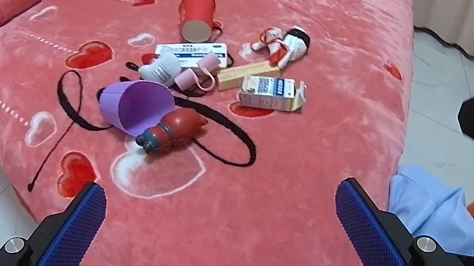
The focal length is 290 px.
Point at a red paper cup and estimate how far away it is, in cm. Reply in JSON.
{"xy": [197, 15], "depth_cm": 46.5}
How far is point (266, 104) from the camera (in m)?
0.367
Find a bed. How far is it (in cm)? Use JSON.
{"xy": [315, 7], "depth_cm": 60.9}
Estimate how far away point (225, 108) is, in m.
0.376
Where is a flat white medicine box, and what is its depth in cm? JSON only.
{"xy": [193, 55], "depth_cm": 43.6}
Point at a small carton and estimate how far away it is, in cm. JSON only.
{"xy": [270, 94], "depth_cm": 35.7}
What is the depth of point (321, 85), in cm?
40.3
